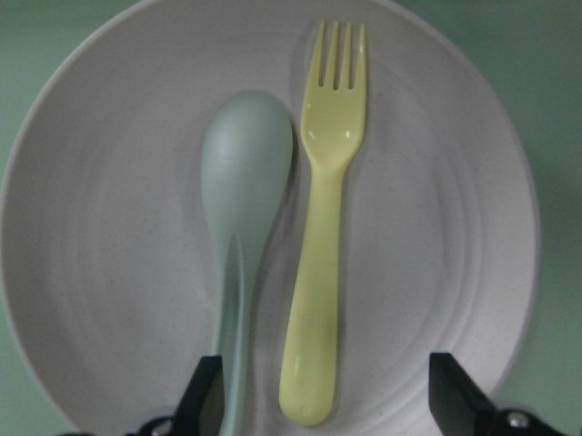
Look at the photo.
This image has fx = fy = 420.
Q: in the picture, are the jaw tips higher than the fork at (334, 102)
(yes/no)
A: No
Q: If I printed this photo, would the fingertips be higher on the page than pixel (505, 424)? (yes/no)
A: Yes
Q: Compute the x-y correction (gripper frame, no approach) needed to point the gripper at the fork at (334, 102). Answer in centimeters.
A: 0.4 centimeters right / 10.3 centimeters up
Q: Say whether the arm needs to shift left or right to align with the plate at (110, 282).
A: Left
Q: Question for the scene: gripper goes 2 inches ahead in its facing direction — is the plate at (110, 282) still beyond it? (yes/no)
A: No
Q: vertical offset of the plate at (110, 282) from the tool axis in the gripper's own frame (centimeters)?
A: 3.0 centimeters up
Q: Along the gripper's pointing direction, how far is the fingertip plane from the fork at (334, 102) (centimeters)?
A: About 2.0 centimeters
